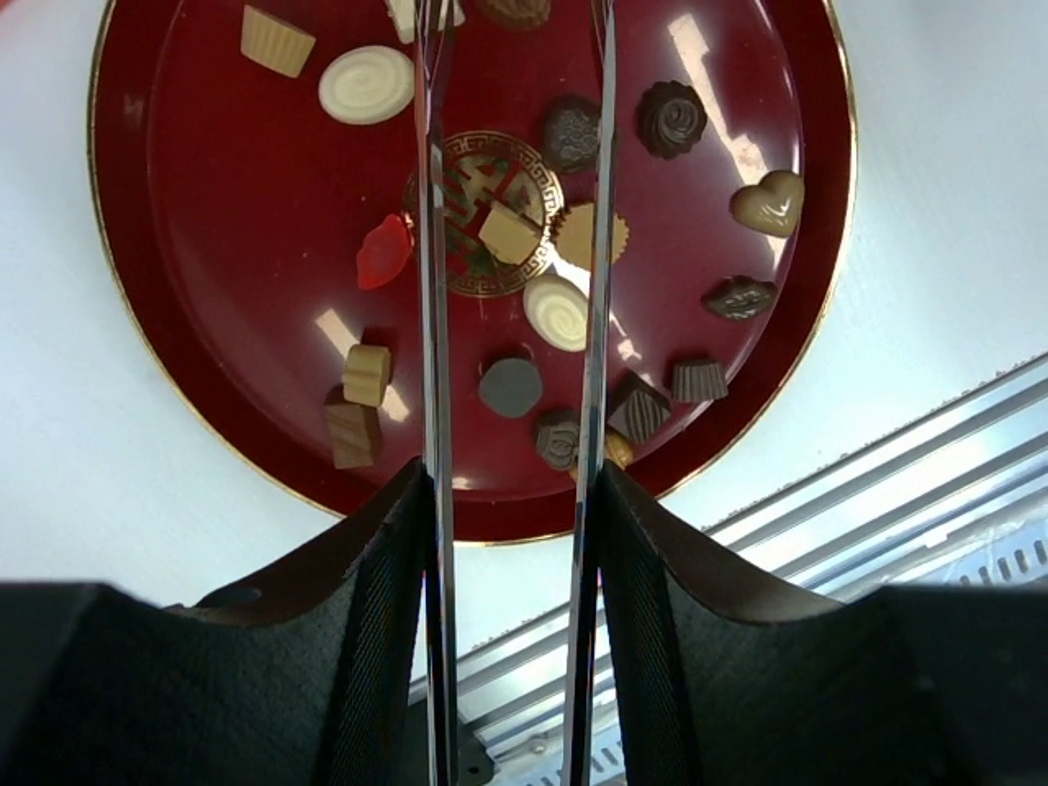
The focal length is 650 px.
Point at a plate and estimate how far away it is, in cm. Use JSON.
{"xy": [238, 200], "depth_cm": 27.0}
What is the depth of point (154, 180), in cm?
26.4
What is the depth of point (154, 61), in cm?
24.6
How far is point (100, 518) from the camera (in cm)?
32.5
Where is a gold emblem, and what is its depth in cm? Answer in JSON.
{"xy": [488, 164], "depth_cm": 26.8}
